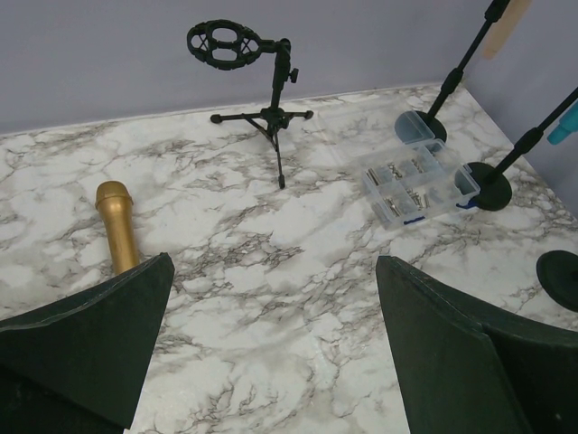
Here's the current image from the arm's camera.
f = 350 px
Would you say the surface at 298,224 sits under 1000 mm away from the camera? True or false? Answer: true
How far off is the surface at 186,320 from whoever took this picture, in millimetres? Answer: 463 mm
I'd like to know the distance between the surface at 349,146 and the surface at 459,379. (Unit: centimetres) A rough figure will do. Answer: 63 cm
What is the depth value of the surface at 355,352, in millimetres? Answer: 479 mm
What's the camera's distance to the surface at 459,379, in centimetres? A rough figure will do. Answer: 8 cm
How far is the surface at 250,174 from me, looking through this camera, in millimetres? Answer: 608 mm
